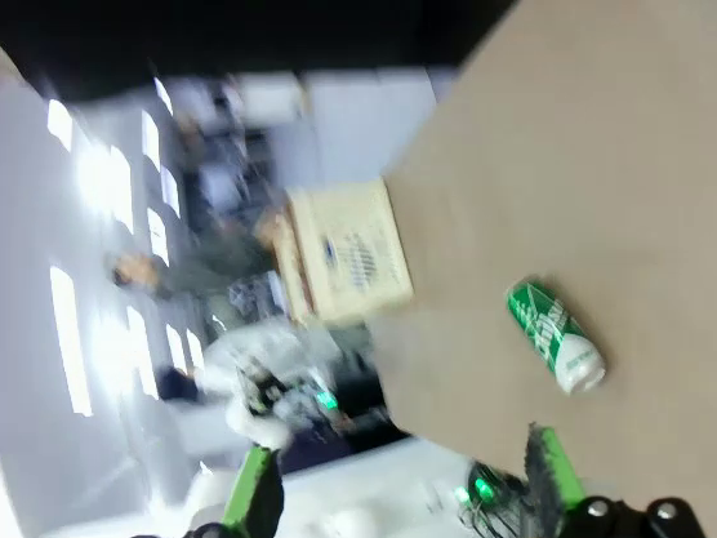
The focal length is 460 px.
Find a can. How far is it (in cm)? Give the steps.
Pixel: (552, 329)
Edge pixels: (519, 281), (591, 387)
Size in pixels = sqrt((591 - 519)**2 + (387 - 281)**2) = 128 px
Actual size ~ 14.0 cm
Distance = focal length * actual size / size in pixels = 460 * 14.0 / 128 = 50.3 cm
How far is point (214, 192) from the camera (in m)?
5.02
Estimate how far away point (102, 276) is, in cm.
377.5
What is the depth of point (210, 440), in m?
4.77
